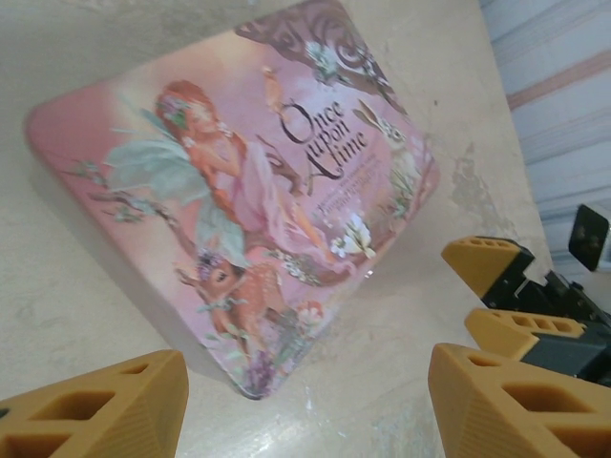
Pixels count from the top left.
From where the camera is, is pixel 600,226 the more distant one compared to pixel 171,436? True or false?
true

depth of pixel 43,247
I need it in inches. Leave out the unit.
8.8

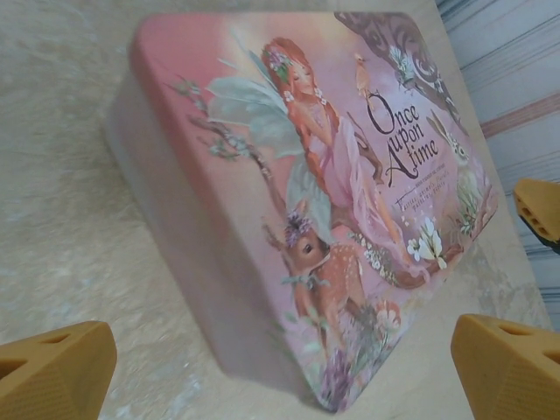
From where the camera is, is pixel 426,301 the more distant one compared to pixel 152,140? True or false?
true

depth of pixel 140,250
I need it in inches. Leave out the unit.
7.4

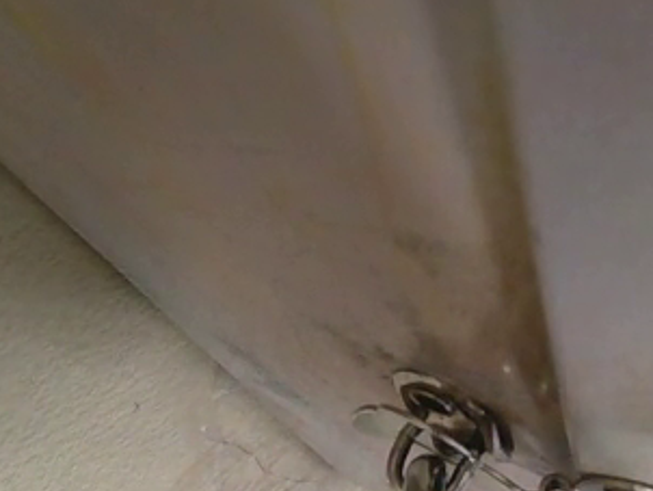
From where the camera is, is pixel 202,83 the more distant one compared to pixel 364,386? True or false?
false

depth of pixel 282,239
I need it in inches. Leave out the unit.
3.0

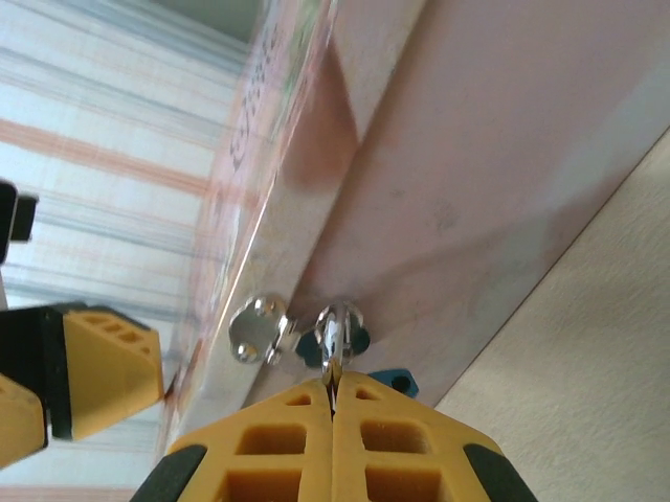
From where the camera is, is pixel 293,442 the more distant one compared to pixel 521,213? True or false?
false

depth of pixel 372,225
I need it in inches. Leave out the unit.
3.8

